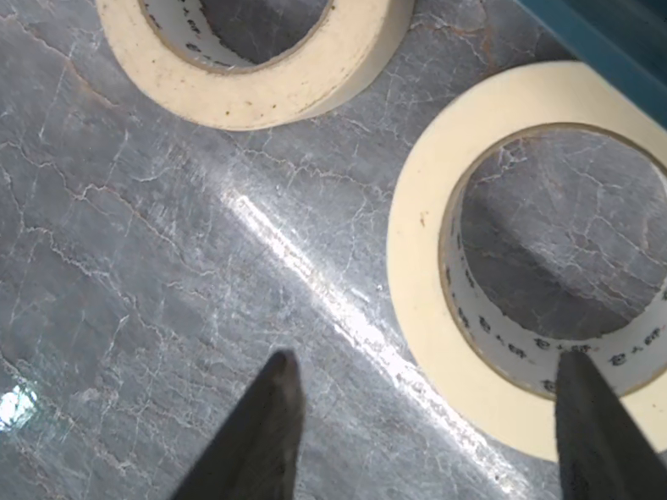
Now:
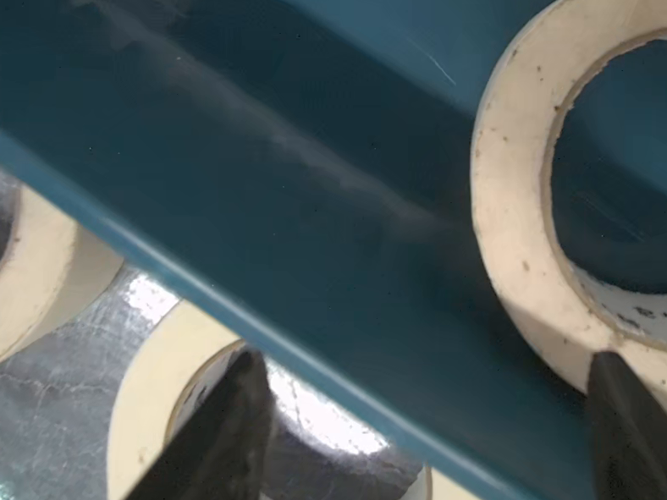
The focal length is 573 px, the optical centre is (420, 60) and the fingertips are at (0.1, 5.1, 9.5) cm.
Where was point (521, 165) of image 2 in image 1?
out of view
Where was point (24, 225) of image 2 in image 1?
out of view
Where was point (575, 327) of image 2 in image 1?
out of view
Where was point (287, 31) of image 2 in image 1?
out of view
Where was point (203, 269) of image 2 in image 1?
[570, 12]
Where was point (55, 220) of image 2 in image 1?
out of view
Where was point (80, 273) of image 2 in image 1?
[377, 52]
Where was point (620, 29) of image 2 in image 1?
out of view
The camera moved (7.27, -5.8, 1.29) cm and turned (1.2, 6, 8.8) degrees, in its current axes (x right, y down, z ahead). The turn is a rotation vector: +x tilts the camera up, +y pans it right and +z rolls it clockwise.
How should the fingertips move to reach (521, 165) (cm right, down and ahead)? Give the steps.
Match in image 1: out of view, so can't triangulate
Depth ≈ 15.5 cm
Right of the camera ≈ 2.7 cm
Down from the camera ≈ 2.6 cm
Offset = (right, down, depth) − fingertips = (2.7, 2.6, 15.5) − (0.1, 5.1, 9.5) = (2.6, -2.5, 6.0) cm
Between the fingers? no
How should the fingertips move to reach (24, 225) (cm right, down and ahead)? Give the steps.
Match in image 1: out of view, so can't triangulate
Depth ≈ 17.5 cm
Right of the camera ≈ -12.2 cm
Down from the camera ≈ 4.7 cm
Offset = (right, down, depth) − fingertips = (-12.2, 4.7, 17.5) − (0.1, 5.1, 9.5) = (-12.3, -0.4, 8.0) cm
Between the fingers? no
